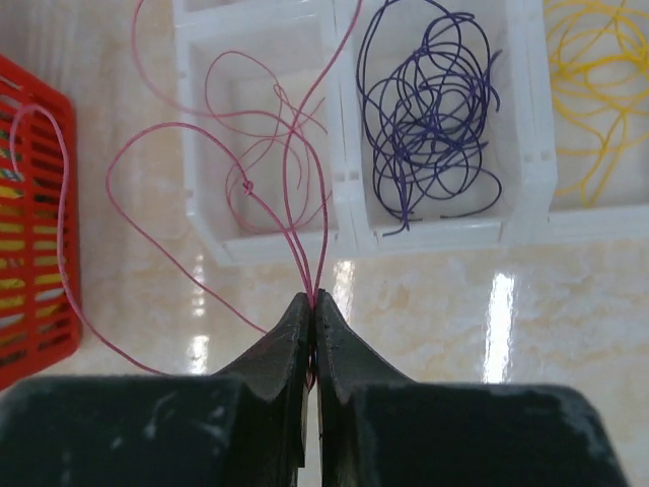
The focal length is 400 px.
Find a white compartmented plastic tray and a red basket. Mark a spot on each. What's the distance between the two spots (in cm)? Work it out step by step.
White compartmented plastic tray: pixel (294, 36), depth ≈ 29.5 cm
Red basket: pixel (39, 324), depth ≈ 33.7 cm
Difference across the image ≈ 31.6 cm
Depth difference = 33.7 - 29.5 = 4.2 cm
Straight-line distance = √(difference across the image² + depth difference²) = √(31.6² + 4.2²) = 31.9 cm
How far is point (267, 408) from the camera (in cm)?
4.3
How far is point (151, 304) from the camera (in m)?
0.38
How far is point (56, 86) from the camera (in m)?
0.40
